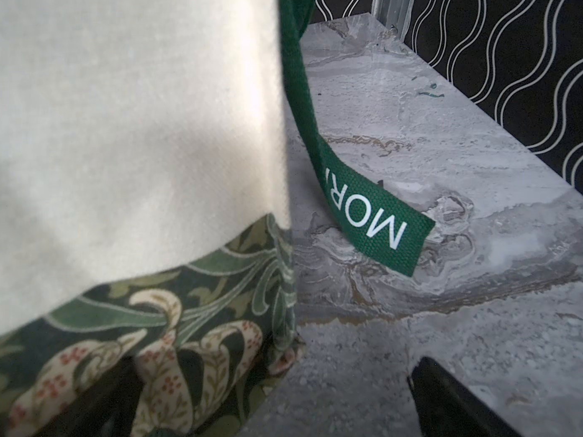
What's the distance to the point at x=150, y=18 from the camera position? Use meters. 0.050 meters
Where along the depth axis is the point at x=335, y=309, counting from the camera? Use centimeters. 14.9 centimeters
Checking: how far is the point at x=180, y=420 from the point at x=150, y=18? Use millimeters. 109 millimeters
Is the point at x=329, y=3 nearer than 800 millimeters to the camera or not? yes
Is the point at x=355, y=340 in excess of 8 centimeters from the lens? yes
